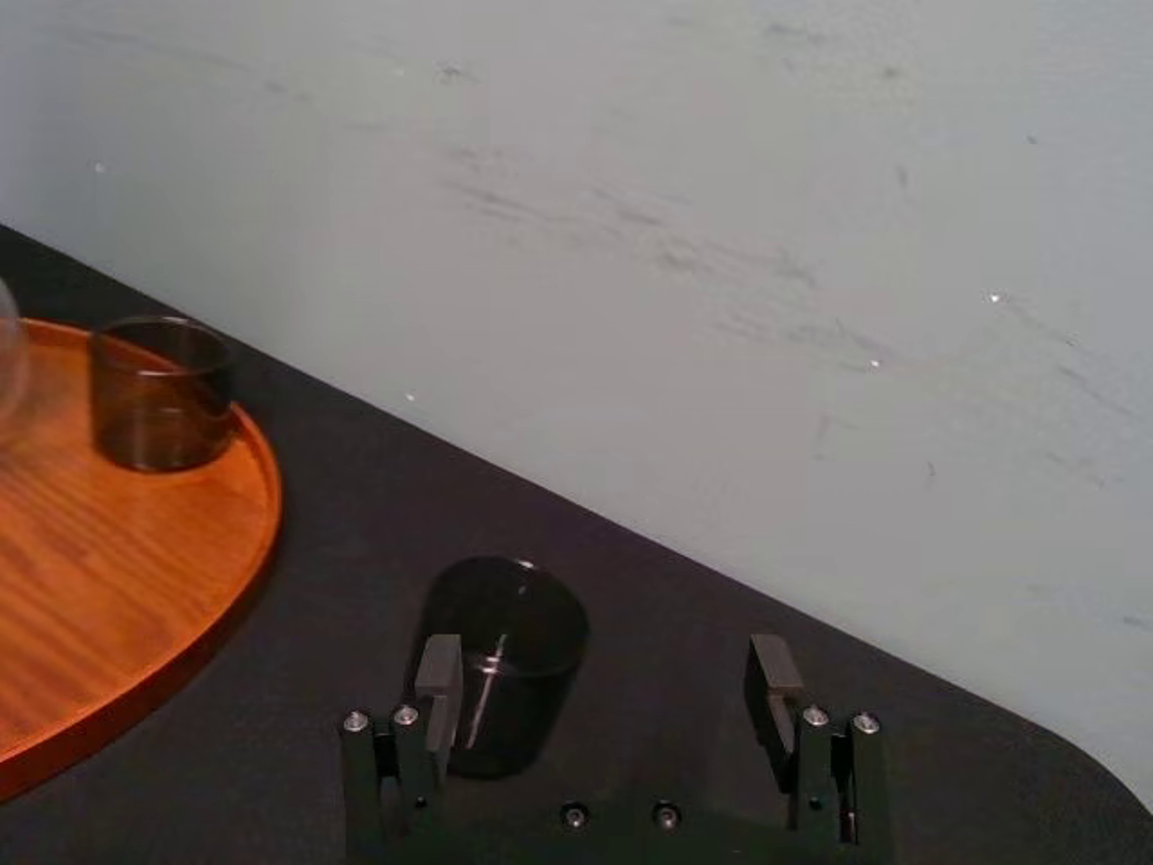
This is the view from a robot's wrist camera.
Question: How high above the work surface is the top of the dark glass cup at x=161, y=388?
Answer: 2.5 in.

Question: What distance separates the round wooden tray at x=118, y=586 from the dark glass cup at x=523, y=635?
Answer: 6.9 in.

